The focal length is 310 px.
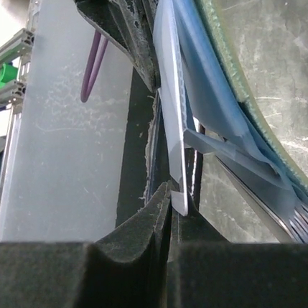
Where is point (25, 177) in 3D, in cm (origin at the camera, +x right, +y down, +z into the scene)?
(-24.3, 4.5, 62.2)

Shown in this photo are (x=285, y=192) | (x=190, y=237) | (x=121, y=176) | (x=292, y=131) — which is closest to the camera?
(x=190, y=237)

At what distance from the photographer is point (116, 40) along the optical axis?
0.505 feet

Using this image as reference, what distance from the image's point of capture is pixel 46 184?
54.9 centimetres

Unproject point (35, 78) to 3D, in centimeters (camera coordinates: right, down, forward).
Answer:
(-24.4, -15.7, 67.4)

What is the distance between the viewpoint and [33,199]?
1.887 ft

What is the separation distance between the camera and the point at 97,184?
0.428 metres

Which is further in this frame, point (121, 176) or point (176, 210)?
point (121, 176)

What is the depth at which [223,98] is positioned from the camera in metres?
0.097

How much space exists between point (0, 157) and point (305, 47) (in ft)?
3.012

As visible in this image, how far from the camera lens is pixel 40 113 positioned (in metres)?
0.623

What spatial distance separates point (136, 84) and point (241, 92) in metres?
0.316

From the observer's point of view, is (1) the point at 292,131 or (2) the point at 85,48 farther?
(2) the point at 85,48

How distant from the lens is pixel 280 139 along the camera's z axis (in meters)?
0.248

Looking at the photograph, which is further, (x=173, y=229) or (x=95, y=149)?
(x=95, y=149)

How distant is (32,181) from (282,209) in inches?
21.93

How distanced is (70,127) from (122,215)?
206 mm

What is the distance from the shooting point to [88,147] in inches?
18.23

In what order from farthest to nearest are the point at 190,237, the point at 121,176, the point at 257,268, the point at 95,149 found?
the point at 95,149
the point at 121,176
the point at 190,237
the point at 257,268

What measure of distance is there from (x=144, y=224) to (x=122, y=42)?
94 mm

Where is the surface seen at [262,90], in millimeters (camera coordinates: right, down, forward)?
(97, -56, 267)

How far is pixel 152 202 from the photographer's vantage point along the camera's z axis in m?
0.116

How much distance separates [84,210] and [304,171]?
1.007 ft
